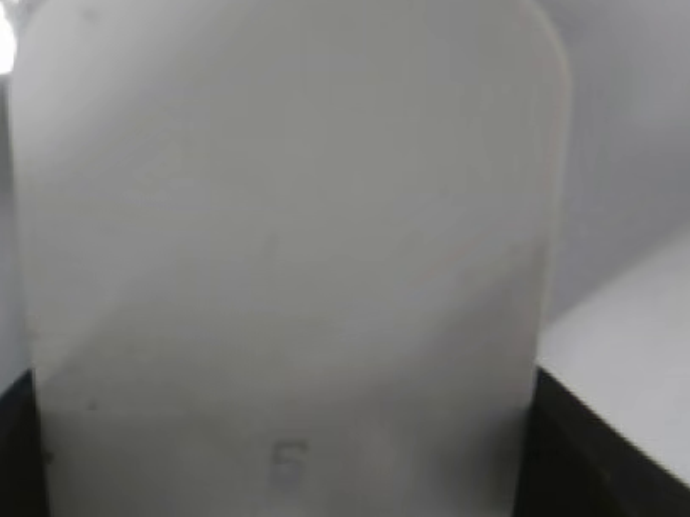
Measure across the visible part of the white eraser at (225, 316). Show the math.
Actual span ≈ 6.0 cm
Endpoints: (27, 316), (539, 316)
Span in the image = 539 - 27 = 512 px
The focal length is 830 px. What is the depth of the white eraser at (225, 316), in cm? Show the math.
Distance = focal length · actual span / span in the image = 830 · 6.0 / 512 = 9.7 cm
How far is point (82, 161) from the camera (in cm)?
8.9
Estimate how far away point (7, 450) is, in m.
0.092
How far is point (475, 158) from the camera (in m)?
0.090
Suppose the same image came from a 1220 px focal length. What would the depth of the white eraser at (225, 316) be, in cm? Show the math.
Distance = focal length · actual span / span in the image = 1220 · 6.0 / 512 = 14.3 cm
